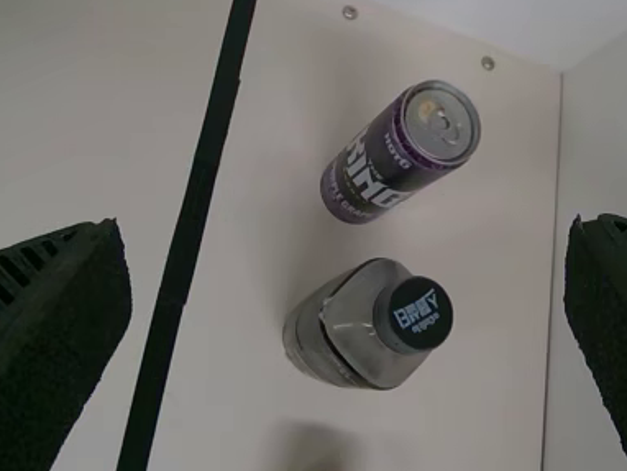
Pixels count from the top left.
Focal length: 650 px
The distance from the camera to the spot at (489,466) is 0.503 m.
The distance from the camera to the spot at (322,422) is 0.473 m.
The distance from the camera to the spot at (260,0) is 0.530 m.
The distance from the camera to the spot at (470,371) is 0.515 m.
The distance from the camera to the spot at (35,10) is 0.476 m.
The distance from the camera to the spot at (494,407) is 0.515 m.
